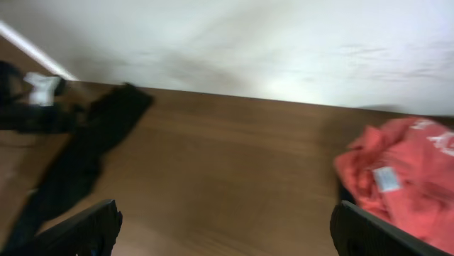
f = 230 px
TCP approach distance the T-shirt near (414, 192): 0.201 metres
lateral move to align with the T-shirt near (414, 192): 0.284 metres right
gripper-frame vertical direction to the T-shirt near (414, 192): down
